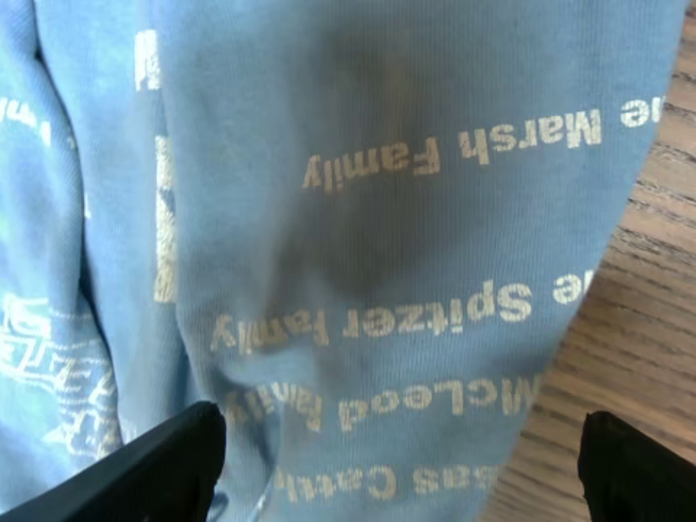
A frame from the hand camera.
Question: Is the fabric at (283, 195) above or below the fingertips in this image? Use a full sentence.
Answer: The fabric at (283, 195) appears above the fingertips in the image.

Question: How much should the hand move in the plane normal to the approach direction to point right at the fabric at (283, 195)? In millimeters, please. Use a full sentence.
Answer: Aligning the claw with the fabric at (283, 195) in gripper coordinates takes 26 mm left and 40 mm up.

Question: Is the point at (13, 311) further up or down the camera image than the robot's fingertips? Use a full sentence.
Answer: The point at (13, 311) is further up in the camera image.

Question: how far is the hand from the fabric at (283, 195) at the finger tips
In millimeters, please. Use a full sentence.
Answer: From the fingertips, the distance to the fabric at (283, 195) comes to 55 mm.

